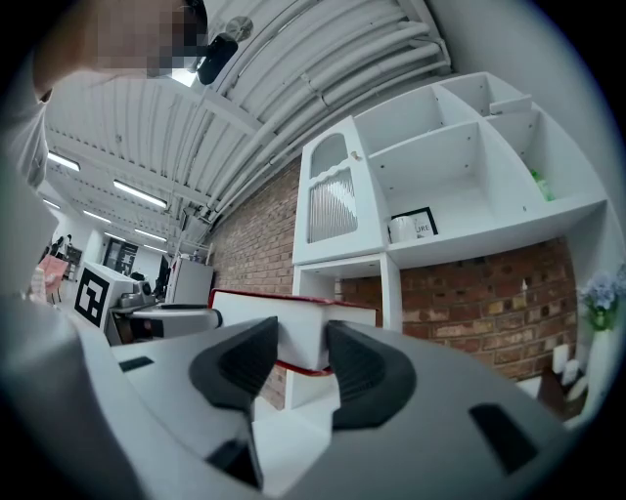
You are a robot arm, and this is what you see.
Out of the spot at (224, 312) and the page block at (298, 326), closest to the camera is the page block at (298, 326).
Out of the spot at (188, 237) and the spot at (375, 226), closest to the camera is the spot at (375, 226).
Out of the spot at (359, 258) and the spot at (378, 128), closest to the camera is the spot at (359, 258).
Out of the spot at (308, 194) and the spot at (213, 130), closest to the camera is the spot at (308, 194).
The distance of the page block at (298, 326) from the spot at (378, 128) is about eight hundred eighteen millimetres.
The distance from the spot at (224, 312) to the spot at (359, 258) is three hundred ten millimetres.
